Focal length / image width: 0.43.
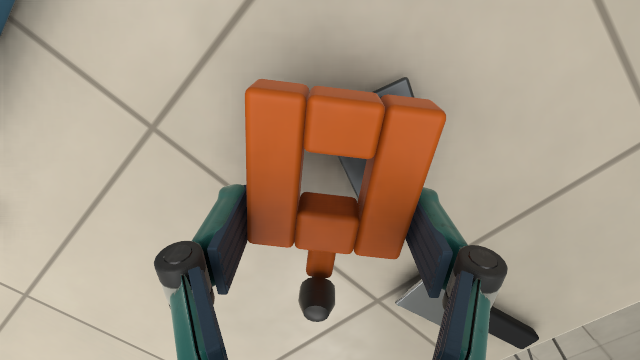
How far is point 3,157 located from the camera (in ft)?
0.562

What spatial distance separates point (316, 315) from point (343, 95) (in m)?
0.097

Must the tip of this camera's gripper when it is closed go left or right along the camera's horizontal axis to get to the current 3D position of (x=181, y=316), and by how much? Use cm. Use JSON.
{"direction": "left", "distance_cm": 4.4}

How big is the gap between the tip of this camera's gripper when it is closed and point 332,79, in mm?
70

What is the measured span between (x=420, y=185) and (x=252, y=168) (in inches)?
2.62

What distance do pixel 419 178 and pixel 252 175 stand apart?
0.215 ft

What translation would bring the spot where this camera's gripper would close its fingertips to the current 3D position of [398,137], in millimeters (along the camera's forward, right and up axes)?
(-32, 25, 32)

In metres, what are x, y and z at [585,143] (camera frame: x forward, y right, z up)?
(0.163, 0.151, 0.021)

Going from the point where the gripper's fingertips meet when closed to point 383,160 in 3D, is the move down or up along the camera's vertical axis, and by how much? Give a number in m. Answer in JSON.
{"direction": "up", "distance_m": 0.024}

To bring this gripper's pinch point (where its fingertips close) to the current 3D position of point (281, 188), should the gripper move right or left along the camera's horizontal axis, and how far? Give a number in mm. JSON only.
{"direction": "left", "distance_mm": 19}

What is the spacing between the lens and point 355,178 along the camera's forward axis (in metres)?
0.171

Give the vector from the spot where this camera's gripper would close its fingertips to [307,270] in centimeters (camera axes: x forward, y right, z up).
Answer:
(1.2, -1.0, -3.0)

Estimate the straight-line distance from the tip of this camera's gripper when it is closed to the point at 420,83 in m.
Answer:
0.083

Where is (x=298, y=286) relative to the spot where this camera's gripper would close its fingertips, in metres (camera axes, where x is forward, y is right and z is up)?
(0.086, -0.020, -0.065)

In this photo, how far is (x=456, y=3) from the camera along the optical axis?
0.429 ft

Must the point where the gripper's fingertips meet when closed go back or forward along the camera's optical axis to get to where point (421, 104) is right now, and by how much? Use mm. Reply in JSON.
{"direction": "back", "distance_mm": 31}

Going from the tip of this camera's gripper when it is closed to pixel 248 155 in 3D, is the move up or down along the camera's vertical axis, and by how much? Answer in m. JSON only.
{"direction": "up", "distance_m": 0.026}

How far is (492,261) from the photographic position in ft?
0.304

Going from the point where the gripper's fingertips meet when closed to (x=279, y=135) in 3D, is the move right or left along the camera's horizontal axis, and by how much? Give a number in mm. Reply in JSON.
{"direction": "left", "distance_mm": 18}

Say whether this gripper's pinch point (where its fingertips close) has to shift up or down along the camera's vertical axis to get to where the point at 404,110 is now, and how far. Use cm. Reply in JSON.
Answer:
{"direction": "up", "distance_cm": 4.1}
